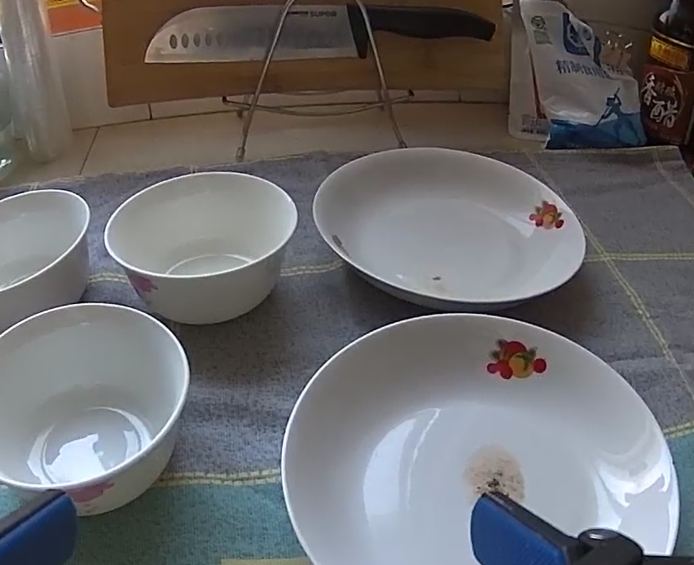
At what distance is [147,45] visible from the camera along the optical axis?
0.467 metres

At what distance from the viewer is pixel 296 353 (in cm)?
33.3

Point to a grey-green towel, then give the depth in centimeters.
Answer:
(234, 368), 32.2 centimeters

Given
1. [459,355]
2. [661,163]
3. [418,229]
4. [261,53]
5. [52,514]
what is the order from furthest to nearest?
[661,163]
[261,53]
[418,229]
[459,355]
[52,514]

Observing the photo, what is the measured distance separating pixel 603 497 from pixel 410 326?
0.424 ft

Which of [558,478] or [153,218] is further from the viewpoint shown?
[153,218]

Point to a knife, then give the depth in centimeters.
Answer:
(323, 33), 48.2 centimeters

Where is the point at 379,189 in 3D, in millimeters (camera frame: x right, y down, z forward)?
(25, -68, 440)

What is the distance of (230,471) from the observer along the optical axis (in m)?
0.269

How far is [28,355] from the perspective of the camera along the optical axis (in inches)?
10.45

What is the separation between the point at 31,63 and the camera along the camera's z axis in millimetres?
468

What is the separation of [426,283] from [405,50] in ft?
0.780

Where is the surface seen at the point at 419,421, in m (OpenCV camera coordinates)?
(0.036, 0.068, 0.293)

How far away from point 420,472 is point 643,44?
0.513 meters

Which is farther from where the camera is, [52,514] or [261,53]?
[261,53]

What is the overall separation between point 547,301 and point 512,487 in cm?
14.8

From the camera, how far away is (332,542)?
22.5cm

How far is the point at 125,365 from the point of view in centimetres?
28.2

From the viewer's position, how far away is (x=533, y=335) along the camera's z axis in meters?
0.310
